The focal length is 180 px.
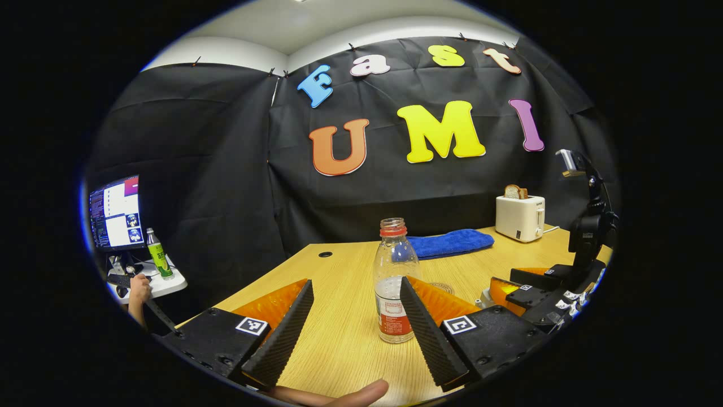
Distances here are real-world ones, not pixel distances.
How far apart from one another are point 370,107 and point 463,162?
0.46 metres

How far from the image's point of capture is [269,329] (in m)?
0.06

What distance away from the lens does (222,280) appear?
0.53 meters

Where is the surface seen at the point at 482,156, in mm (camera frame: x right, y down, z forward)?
(459, -210, 543)

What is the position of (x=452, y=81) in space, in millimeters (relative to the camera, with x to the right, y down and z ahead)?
(403, -617, 523)

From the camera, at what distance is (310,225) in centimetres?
78.8

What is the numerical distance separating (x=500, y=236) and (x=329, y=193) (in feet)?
2.26

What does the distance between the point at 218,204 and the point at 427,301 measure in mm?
772

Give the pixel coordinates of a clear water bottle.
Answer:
(393,282)

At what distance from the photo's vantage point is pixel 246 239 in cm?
64.7

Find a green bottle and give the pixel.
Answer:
[159,260]

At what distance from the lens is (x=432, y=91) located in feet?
1.85

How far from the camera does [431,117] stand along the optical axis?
0.58 meters

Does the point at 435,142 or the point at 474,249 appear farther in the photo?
the point at 435,142

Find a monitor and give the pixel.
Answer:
(116, 212)

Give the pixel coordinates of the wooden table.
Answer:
(344, 350)

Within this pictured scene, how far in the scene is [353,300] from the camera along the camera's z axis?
12.42 inches

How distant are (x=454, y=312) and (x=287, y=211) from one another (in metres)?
0.82

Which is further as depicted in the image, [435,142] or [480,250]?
[435,142]

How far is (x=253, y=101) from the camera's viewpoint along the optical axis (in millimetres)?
649

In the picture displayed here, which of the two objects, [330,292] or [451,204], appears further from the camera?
[451,204]
